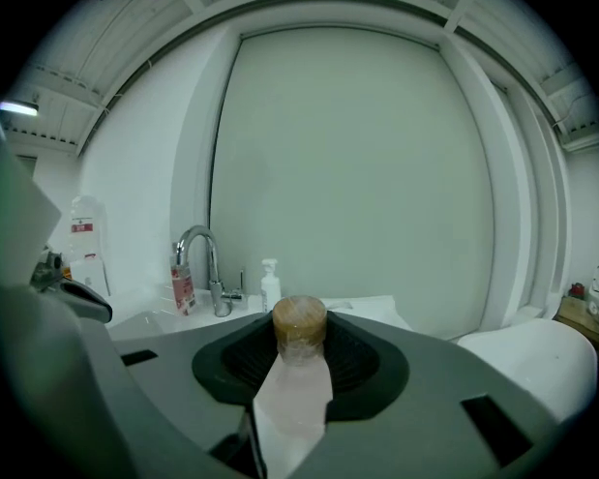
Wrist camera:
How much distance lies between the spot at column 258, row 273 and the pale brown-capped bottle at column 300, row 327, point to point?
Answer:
48.8cm
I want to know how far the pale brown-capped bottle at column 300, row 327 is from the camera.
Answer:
8.0cm
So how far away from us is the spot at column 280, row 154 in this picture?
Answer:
50.1cm
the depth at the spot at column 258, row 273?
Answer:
53.7cm
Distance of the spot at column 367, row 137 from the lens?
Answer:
45.9cm
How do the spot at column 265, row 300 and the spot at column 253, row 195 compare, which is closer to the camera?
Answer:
The spot at column 265, row 300
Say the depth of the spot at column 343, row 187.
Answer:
48.4cm
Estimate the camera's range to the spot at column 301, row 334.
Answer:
8.0cm
